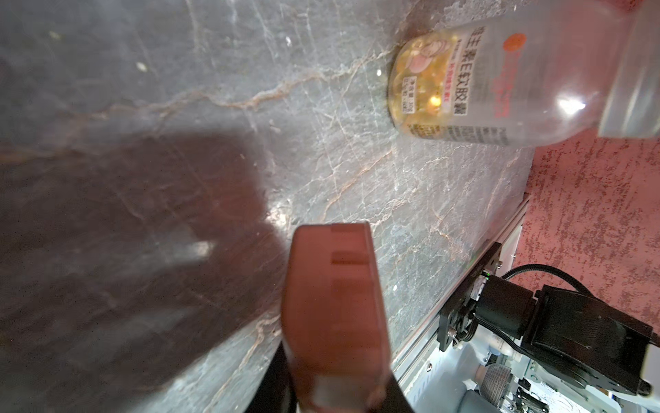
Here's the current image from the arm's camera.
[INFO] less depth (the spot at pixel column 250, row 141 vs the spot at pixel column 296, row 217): the spot at pixel column 250, row 141
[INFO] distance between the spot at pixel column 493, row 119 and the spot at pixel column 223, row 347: 14 centimeters
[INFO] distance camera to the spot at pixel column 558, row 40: 8 centimeters
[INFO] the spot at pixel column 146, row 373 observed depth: 8 centimeters
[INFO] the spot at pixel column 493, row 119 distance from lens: 9 centimeters
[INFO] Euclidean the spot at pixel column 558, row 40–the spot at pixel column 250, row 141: 11 centimeters
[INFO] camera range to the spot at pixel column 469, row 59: 10 centimeters
